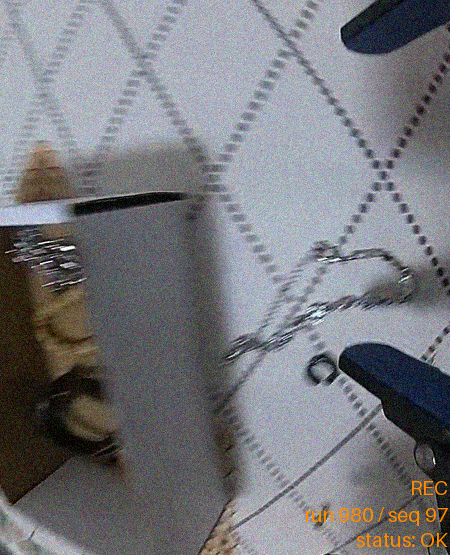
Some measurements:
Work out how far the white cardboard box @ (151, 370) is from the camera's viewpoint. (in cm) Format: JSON {"value_cm": 13.2}
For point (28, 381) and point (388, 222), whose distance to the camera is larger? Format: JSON {"value": "point (28, 381)"}
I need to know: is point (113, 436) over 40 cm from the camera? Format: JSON {"value": false}
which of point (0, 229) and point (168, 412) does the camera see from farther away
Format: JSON {"value": "point (0, 229)"}
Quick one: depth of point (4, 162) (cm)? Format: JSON {"value_cm": 19.9}
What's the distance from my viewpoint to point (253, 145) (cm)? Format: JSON {"value_cm": 14.4}
